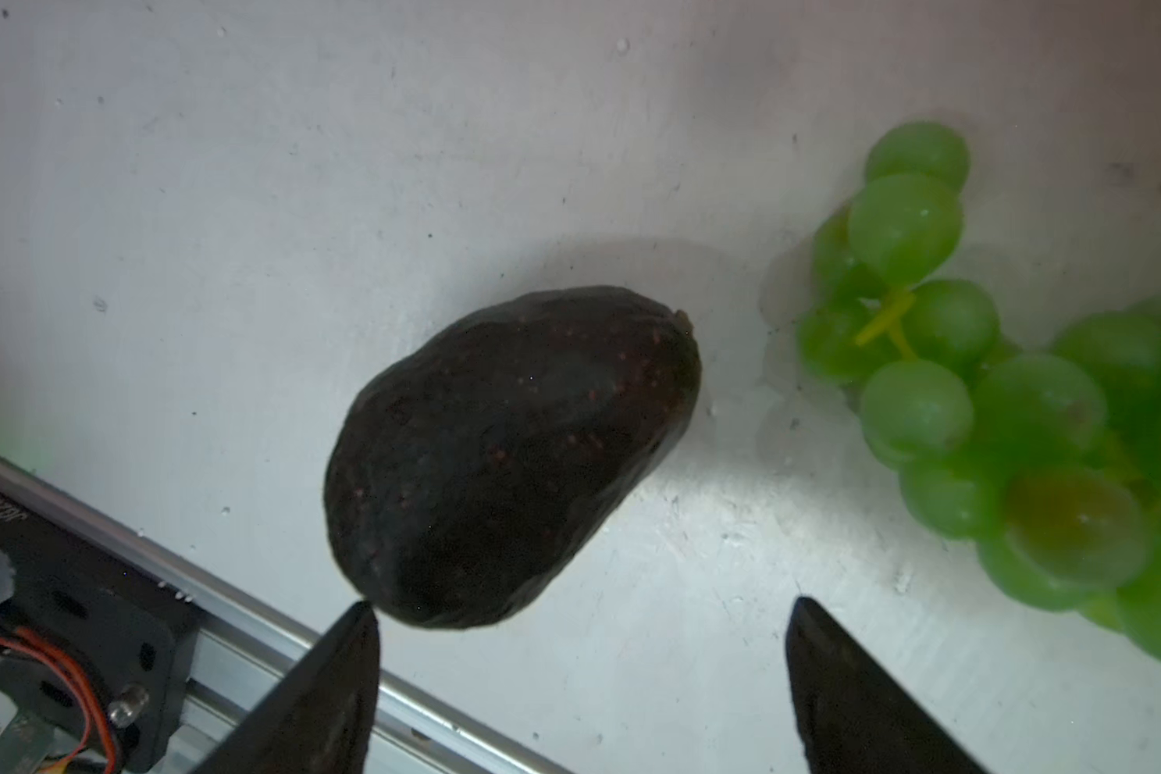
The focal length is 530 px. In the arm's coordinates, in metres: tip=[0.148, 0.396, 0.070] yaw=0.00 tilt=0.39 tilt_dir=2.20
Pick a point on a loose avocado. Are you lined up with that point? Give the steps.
Loose avocado: at (511, 454)
Where the gripper would land: (628, 484)
Offset right in the image ≈ -0.014 m
Offset up in the image ≈ 0.027 m
Image right, in the arm's axes = (cos(yaw), sin(yaw)) = (cos(0.00), sin(0.00)) = (1.000, 0.000)
Image up, in the arm's axes = (-sin(yaw), cos(yaw)) = (0.000, 1.000)
Move = offset right × image right + offset up × image up = -0.014 × (1.000, 0.000) + 0.027 × (0.000, 1.000) = (-0.014, 0.027) m
Goal = tip + move = (0.148, 0.396) + (-0.014, 0.027) = (0.134, 0.423) m
Length of the move = √((-0.014)² + 0.027²) = 0.030 m
Lined up (within 0.02 m)? 0.030 ≥ 0.02, so no
